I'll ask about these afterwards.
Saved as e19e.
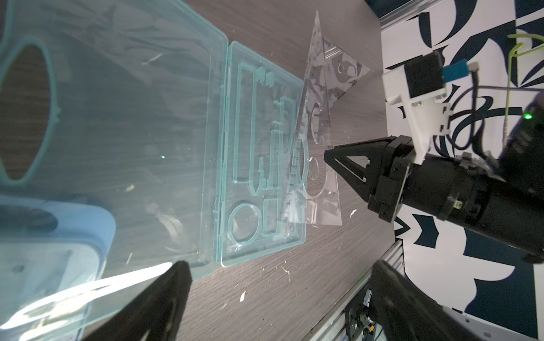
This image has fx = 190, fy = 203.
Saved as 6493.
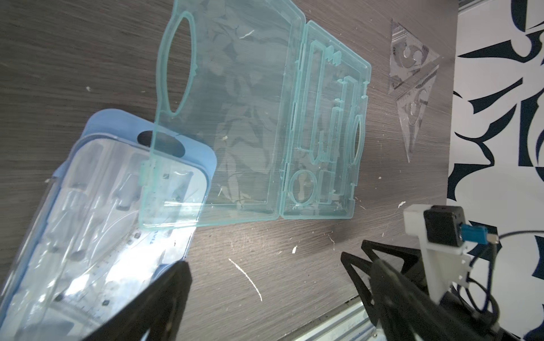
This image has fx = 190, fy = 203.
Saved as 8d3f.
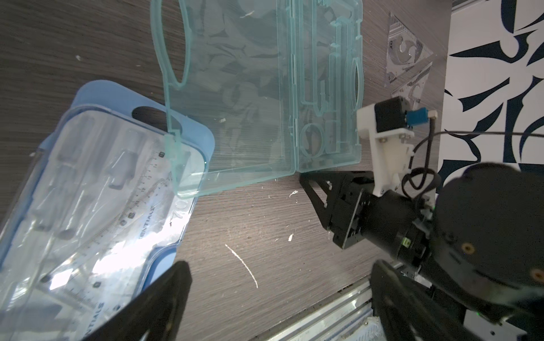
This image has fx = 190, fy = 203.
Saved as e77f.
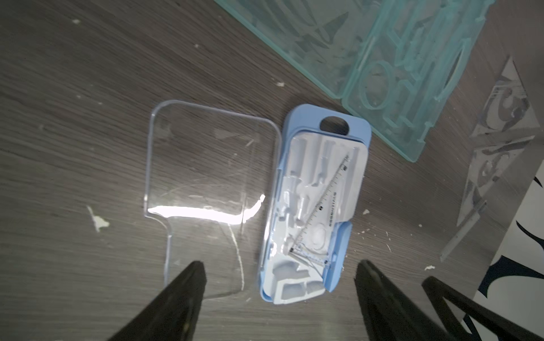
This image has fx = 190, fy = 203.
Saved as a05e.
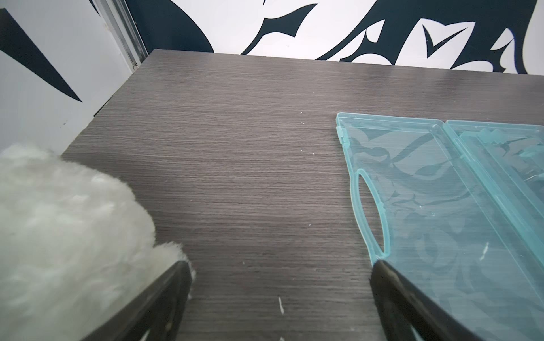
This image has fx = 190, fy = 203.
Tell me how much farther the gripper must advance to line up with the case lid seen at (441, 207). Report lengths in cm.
9.2cm

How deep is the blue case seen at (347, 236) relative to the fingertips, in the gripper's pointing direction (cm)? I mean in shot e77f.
10.1cm

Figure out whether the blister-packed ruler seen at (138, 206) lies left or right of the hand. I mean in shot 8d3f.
left

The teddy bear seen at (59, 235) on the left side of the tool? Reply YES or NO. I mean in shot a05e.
YES

